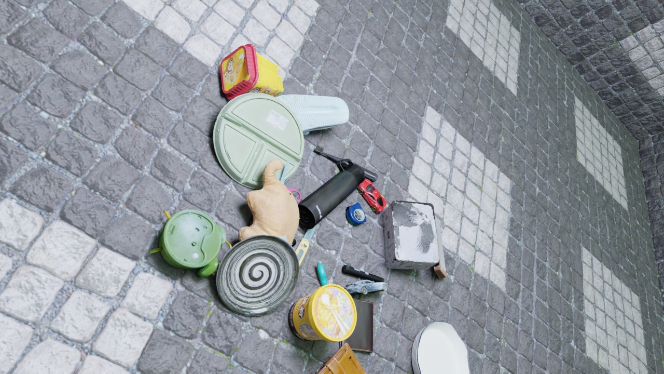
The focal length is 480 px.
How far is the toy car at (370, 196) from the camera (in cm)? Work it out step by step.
Opposite edges: (361, 182), (383, 210)
Actual size ≈ 10.0 cm
Size in the image = √((383 − 361)² + (210 − 182)²) = 36 px
Depth = focal length × actual size / size in the image = 480 × 10.0 / 36 = 133.3 cm
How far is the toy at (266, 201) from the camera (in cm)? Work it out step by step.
Opposite edges: (280, 160), (264, 235)
Actual size ≈ 17.1 cm
Size in the image = √((280 − 264)² + (235 − 160)²) = 77 px
Depth = focal length × actual size / size in the image = 480 × 17.1 / 77 = 106.6 cm
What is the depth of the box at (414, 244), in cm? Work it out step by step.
Opposite edges: (414, 201), (414, 269)
Actual size ≈ 19.0 cm
Size in the image = 269 − 201 = 68 px
Depth = focal length × actual size / size in the image = 480 × 19.0 / 68 = 134.1 cm
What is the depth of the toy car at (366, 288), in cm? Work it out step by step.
Opposite edges: (344, 287), (388, 286)
Actual size ≈ 10.9 cm
Size in the image = √((388 − 344)² + (287 − 286)²) = 44 px
Depth = focal length × actual size / size in the image = 480 × 10.9 / 44 = 118.9 cm
